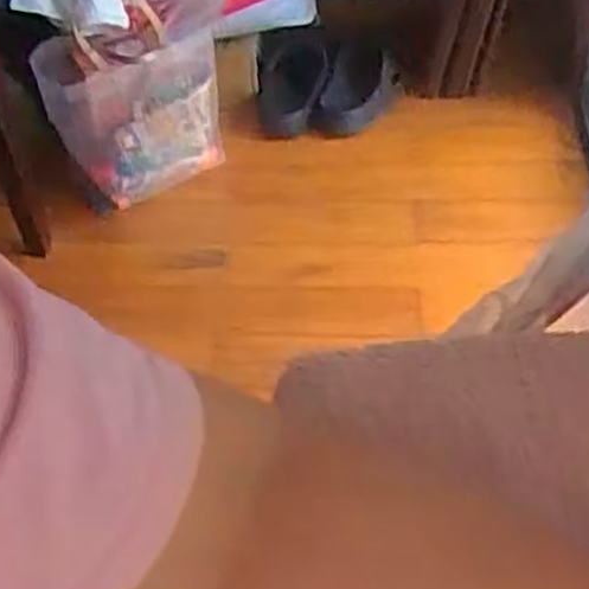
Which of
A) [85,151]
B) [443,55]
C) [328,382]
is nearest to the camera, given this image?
[328,382]

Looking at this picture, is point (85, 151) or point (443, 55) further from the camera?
point (443, 55)

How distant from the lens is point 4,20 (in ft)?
4.229

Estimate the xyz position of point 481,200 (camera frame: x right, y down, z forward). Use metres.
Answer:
(0.298, -0.151, 1.492)

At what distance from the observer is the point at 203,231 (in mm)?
1552

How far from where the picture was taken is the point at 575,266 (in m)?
0.585

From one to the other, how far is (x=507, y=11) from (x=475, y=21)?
6.0 cm

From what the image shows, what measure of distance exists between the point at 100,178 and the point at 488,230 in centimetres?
62.4

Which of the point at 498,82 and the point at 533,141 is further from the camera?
the point at 498,82

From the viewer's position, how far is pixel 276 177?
152.1 centimetres

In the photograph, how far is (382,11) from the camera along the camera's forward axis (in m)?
1.676

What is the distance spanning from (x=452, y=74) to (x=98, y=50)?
0.834 metres

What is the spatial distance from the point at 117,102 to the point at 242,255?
1.108ft

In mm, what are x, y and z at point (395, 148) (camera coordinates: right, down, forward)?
(168, -244, 1537)

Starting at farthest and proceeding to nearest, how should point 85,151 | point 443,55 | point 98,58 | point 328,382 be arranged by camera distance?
1. point 443,55
2. point 85,151
3. point 98,58
4. point 328,382

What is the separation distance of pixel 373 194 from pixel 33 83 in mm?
569

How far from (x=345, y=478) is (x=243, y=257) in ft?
4.035

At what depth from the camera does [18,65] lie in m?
1.338

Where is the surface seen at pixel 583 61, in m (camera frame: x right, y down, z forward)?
(0.567, -0.460, 1.825)

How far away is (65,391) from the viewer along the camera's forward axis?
230 mm

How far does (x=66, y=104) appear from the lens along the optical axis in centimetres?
134.9

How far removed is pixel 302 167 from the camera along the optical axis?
151.0cm

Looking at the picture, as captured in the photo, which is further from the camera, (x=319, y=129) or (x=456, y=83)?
(x=456, y=83)
